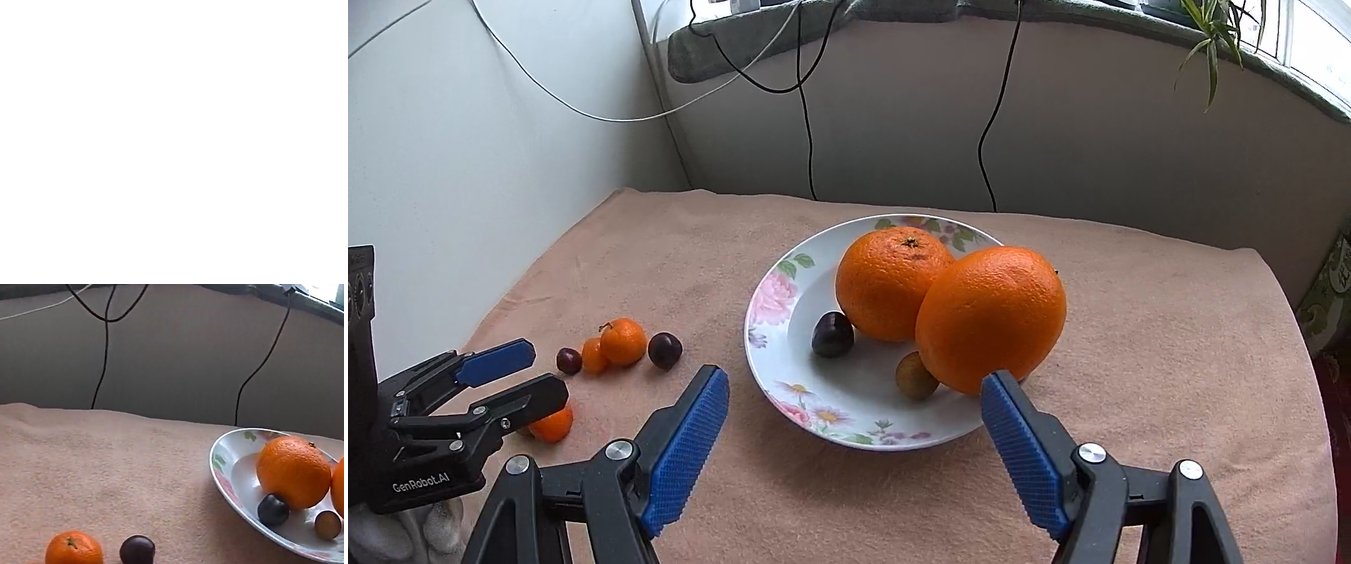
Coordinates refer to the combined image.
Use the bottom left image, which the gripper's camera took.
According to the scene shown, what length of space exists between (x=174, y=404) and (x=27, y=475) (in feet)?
1.037

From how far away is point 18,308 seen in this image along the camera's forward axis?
0.424 meters

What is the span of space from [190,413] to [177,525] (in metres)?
0.321

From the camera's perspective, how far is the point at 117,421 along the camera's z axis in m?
0.362

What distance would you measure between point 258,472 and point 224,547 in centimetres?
8.3

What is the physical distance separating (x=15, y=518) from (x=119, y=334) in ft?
1.071

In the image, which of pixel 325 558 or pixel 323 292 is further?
pixel 323 292

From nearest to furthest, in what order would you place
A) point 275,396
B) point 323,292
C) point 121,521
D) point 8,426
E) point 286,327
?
point 121,521, point 8,426, point 286,327, point 275,396, point 323,292

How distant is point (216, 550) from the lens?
0.229m

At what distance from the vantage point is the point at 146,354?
1.604 feet

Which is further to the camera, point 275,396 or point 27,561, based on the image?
point 275,396

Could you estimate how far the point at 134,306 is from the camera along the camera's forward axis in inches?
16.94

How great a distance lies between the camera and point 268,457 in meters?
0.278

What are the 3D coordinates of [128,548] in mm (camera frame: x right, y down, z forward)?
(-28, 79, 196)

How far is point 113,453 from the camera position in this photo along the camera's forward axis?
304mm

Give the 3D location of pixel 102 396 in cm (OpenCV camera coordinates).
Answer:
(-10.9, -4.6, 50.8)

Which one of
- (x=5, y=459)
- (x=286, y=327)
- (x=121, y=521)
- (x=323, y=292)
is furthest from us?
(x=323, y=292)

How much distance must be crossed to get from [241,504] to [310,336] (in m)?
0.392

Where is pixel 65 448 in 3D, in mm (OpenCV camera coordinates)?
(-102, 21, 300)

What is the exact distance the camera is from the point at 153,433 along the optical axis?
0.354 m

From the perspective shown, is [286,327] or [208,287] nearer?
[208,287]

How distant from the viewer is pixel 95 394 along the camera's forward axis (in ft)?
1.638

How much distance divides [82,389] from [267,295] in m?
0.327
